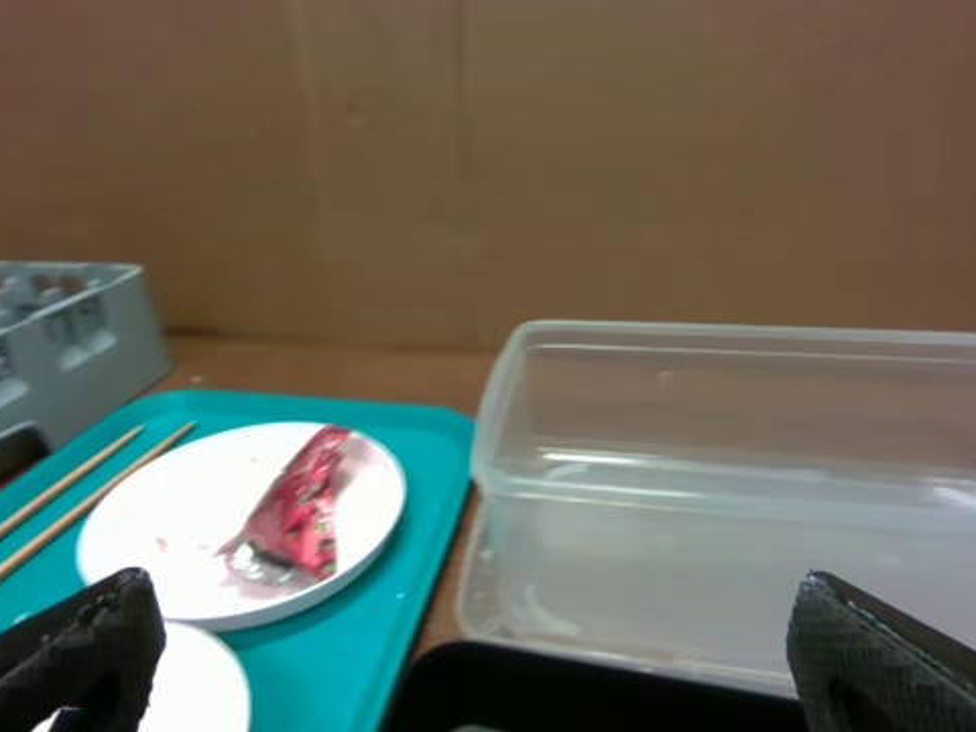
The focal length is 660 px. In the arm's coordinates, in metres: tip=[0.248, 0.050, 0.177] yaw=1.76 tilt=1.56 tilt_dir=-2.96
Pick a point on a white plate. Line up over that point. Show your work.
White plate: at (159, 527)
Where the gripper would land: below the picture
Gap right in the picture ≈ -0.199 m
Gap up in the picture ≈ 0.248 m
Picture right, in the arm's axes = (cos(yaw), sin(yaw)) = (cos(1.76), sin(1.76)) = (-0.188, 0.982)
Picture up, in the arm's axes = (-sin(yaw), cos(yaw)) = (-0.982, -0.188)
Move = gap right × picture right + gap up × picture up = -0.199 × (-0.188, 0.982) + 0.248 × (-0.982, -0.188) = (-0.206, -0.242) m
New position = tip + move = (0.248, 0.050) + (-0.206, -0.242) = (0.042, -0.192) m
Length of the move = √((-0.206)² + (-0.242)²) = 0.318 m
Lined up to begin with (within 0.02 m)? 0.318 ≥ 0.02, so no
